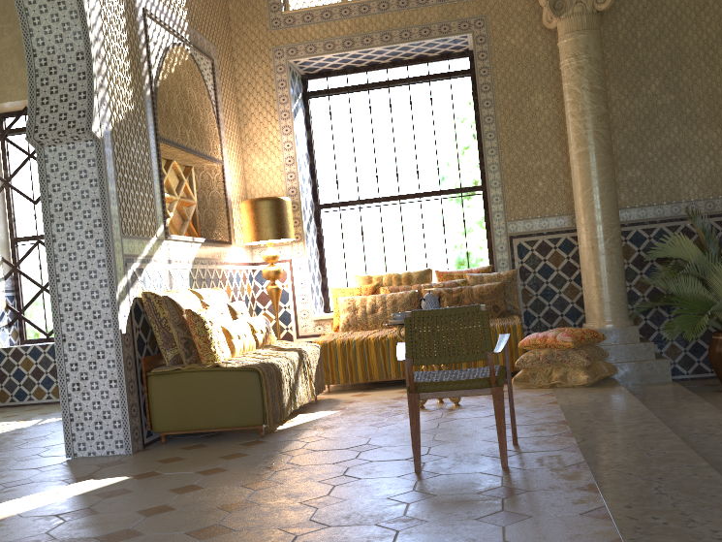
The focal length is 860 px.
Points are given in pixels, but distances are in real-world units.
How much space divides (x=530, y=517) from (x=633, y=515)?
1.86 feet

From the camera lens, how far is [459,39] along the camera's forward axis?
1302cm

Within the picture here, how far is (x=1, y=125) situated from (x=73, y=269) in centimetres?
745

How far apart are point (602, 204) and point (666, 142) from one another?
1641 millimetres

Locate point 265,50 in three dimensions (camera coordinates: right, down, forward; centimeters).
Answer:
(-148, -339, 1326)

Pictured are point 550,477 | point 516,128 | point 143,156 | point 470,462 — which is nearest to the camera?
point 550,477

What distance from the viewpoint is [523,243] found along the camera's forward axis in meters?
12.6

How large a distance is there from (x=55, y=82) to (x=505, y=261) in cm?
689

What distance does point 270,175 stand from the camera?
13.2 metres

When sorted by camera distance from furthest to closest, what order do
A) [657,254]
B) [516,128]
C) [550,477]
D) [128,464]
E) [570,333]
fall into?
[516,128] > [657,254] > [570,333] > [128,464] > [550,477]

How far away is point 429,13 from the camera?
12.9 meters

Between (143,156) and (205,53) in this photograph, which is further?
(205,53)

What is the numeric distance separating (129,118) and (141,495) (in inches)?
171

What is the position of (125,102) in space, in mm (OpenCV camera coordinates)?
(-2503, -1791, 9095)

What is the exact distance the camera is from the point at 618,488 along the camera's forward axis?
17.8 ft

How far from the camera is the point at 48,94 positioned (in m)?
8.40

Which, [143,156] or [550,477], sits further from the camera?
[143,156]

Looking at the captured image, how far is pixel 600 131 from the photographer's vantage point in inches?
457

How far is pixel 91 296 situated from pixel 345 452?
300cm

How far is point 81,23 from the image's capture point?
832 cm

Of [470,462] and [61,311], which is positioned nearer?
[470,462]

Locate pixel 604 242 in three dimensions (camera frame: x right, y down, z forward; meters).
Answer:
(3.25, -0.37, 11.57)

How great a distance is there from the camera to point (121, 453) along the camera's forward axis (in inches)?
328
